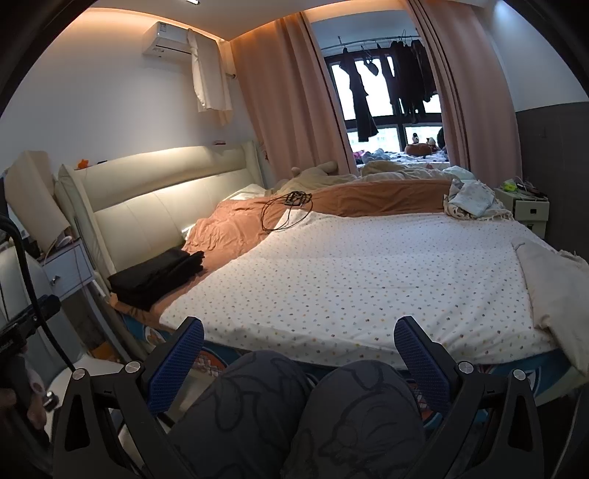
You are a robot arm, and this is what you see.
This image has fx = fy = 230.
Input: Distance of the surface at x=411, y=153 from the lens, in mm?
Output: Depth: 2021 millimeters.
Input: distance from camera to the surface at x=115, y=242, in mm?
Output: About 1016 millimeters from the camera.
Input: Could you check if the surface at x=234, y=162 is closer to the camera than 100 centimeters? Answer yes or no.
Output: no
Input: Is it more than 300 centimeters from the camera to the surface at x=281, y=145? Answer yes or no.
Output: no
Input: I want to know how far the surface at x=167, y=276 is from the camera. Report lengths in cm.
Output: 68.1 centimeters from the camera.
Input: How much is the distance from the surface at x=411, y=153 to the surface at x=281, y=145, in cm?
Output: It comes to 135.8 centimeters.
